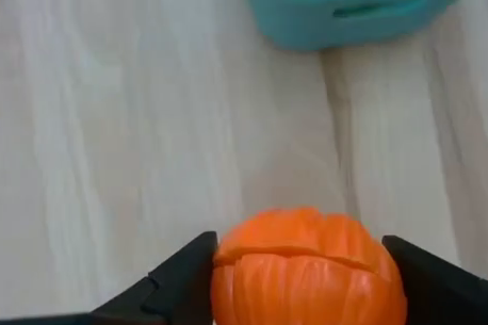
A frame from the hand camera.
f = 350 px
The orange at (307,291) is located 0.032 m from the end effector's fingertips.
